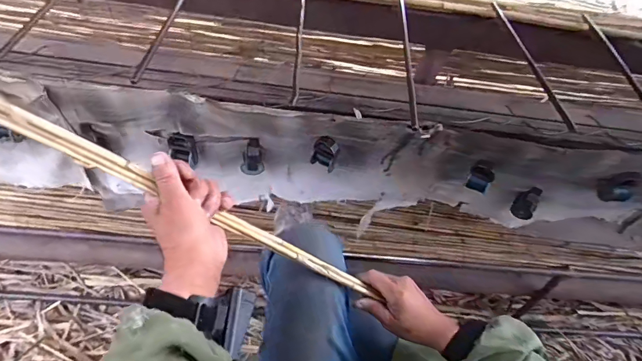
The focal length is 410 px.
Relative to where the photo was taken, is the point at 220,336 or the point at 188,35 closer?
the point at 220,336

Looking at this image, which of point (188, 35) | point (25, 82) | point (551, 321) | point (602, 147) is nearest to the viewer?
point (25, 82)

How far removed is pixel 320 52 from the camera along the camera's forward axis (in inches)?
35.22

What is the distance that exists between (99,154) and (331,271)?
0.899 ft

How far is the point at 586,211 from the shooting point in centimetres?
105.5

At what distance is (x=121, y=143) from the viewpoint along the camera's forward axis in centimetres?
81.7

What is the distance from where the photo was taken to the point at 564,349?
1304 millimetres

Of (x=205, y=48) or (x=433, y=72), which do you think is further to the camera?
(x=205, y=48)

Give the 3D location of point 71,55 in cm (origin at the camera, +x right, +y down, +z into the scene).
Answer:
(-40.7, -20.4, 67.0)

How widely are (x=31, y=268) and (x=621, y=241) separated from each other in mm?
1722

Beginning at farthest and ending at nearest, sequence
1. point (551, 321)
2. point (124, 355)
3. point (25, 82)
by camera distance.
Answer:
1. point (551, 321)
2. point (25, 82)
3. point (124, 355)

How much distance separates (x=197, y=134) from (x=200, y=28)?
0.804ft

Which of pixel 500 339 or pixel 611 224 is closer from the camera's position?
pixel 500 339

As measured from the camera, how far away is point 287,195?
36.91 inches

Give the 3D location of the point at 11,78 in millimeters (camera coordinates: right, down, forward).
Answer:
(-522, -172, 695)

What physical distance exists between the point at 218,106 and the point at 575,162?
731mm

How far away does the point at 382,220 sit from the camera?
4.082 feet

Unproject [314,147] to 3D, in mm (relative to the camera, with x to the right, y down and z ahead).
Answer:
(-13, -66, 817)

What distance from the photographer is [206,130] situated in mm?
784

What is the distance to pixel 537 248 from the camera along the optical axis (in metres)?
1.34

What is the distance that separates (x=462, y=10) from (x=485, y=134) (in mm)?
225

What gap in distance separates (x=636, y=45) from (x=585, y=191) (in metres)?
0.33

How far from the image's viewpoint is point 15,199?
3.787ft
